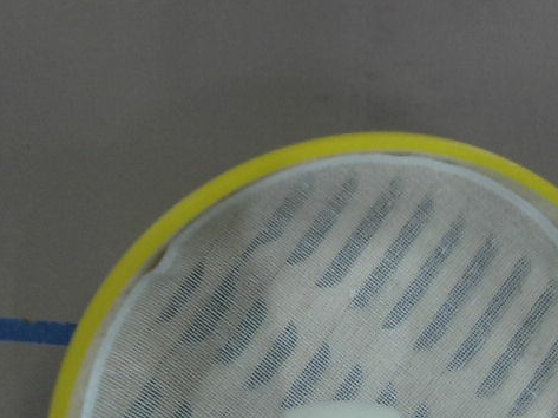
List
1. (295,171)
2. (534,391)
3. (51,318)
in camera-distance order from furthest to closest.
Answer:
(51,318), (534,391), (295,171)

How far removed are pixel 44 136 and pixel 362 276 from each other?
0.503 ft

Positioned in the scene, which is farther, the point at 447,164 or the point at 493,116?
the point at 493,116

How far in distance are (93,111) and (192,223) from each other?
0.287ft

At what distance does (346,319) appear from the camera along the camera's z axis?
0.216m

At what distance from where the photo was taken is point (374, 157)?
194 millimetres

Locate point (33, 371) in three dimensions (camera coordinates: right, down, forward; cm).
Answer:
(-10.6, 7.0, 24.2)

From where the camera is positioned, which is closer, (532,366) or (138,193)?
(532,366)

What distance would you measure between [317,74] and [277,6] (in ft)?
0.120

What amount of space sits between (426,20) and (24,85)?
18.5 cm

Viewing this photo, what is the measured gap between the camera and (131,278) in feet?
0.595

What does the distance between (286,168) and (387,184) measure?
47 mm

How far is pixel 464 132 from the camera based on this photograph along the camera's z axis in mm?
248

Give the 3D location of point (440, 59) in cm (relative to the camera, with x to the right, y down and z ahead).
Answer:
(7.4, -6.9, 25.0)

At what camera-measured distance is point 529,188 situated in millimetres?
188

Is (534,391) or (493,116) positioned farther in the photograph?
(493,116)

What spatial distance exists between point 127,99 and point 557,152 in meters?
0.197

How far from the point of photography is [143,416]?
206 mm

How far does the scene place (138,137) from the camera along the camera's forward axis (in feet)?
0.815

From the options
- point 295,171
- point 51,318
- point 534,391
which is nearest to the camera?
point 295,171

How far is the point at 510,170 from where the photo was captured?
7.33 inches

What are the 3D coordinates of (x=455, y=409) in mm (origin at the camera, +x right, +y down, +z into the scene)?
(70, 80, 215)

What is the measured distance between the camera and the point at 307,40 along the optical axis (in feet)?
0.824
